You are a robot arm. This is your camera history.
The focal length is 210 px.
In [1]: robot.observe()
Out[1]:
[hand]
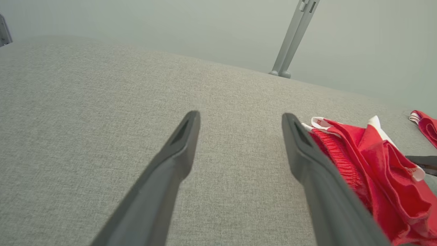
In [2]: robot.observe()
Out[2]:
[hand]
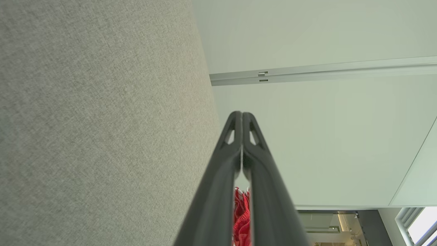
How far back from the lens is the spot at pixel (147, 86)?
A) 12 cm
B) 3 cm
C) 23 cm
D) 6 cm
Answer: C
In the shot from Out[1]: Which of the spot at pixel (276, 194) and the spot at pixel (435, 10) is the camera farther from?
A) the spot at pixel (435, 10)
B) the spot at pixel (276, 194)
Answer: A
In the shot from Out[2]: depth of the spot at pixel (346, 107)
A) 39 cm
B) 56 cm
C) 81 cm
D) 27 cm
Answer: C
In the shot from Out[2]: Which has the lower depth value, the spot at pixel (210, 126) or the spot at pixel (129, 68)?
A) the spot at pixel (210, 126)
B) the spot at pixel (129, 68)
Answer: B
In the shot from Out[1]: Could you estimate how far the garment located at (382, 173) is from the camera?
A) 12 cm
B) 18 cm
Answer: B
